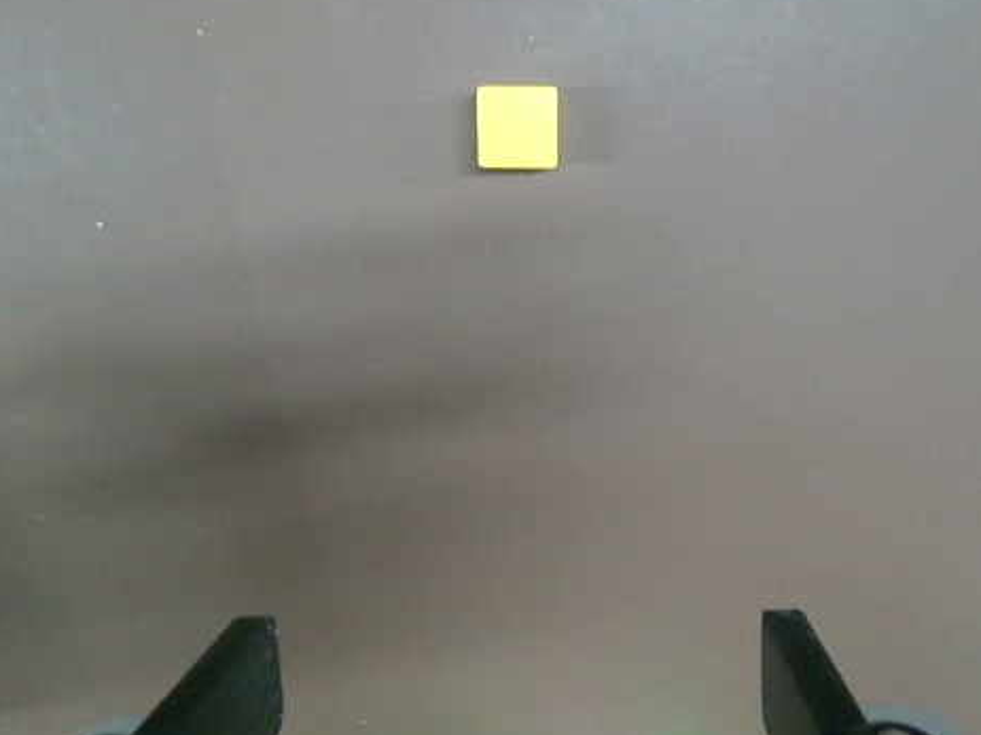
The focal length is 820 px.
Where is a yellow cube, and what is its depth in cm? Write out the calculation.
Location: (515, 113)
Opposite edges: (516, 85), (516, 168)
Apparent span = 168 - 85 = 83 px
Actual span: about 5.2 cm
Distance = focal length * actual span / apparent span = 820 * 5.2 / 83 = 51.4 cm
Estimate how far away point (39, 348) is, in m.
0.585
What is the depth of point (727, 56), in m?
0.540
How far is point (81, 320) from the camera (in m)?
0.581
